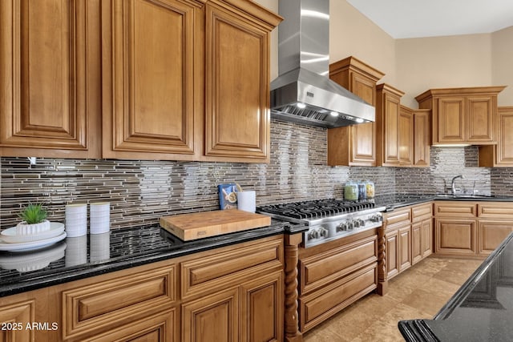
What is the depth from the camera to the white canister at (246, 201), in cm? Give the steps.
Edge pixels: (247, 190), (247, 211)
True span parallel to the image plane ≈ 17.2 cm
Apparent span = 211 - 190 = 21 px
Focal length ≈ 250 px
Depth = focal length × true span / apparent span = 250 × 17.2 / 21 = 204.8 cm
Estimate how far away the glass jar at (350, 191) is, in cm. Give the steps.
Edge pixels: (351, 181), (351, 200)
True span parallel to the image plane ≈ 24.3 cm
Apparent span = 200 - 181 = 19 px
Depth = focal length × true span / apparent span = 250 × 24.3 / 19 = 319.7 cm
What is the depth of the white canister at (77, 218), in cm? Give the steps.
Edge pixels: (76, 203), (76, 237)
True span parallel to the image plane ≈ 18.2 cm
Apparent span = 237 - 203 = 34 px
Depth = focal length × true span / apparent span = 250 × 18.2 / 34 = 133.8 cm
